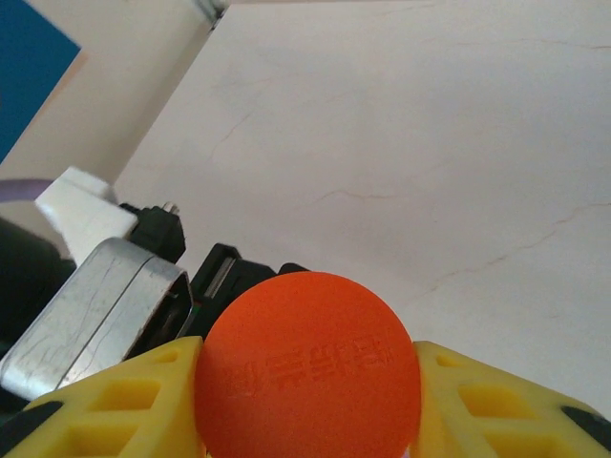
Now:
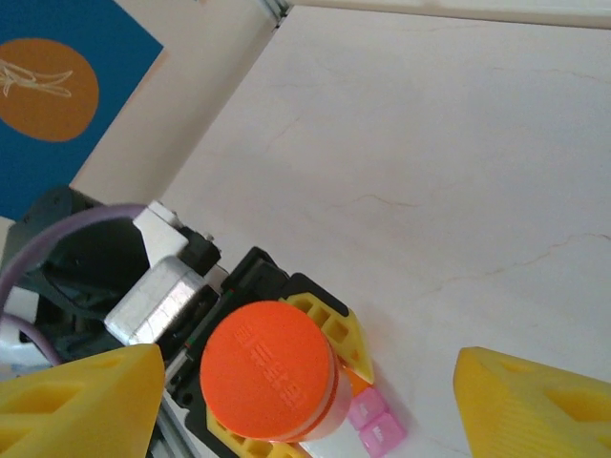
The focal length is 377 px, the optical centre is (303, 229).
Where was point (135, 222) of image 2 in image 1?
moved
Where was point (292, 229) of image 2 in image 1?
[250, 240]
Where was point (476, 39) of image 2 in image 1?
[433, 18]
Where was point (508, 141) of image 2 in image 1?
[486, 116]
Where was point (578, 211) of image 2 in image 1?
[578, 181]
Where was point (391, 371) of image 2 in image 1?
hidden
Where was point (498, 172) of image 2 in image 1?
[481, 149]
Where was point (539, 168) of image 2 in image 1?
[526, 140]
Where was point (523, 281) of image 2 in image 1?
[532, 267]
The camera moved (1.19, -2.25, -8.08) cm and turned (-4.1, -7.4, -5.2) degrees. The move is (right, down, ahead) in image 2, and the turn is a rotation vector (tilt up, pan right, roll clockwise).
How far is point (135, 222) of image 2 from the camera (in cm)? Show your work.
Same point in image 1: it moved, so can't triangulate
Estimated depth ≈ 18.3 cm
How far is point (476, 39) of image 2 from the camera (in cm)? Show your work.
Same point in image 1: (433, 18)
Lens distortion: small
Corrected for the turn = (433, 18) rotated by (4.1, 7.4, 5.2) degrees = (520, -17)
Parallax in y = -17 − 39 = -56 px
Pixels from centre = -17 − 229 = -246 px
Depth = (focal length × move down − pixels from centre × move ahead) ÷ parallax = (377 × (-2.25) − (-246) × (-8.08)) ÷ (-56) = (-848.25 − 1987.68) ÷ (-56) = -2835.93 ÷ (-56) = 50.6 cm
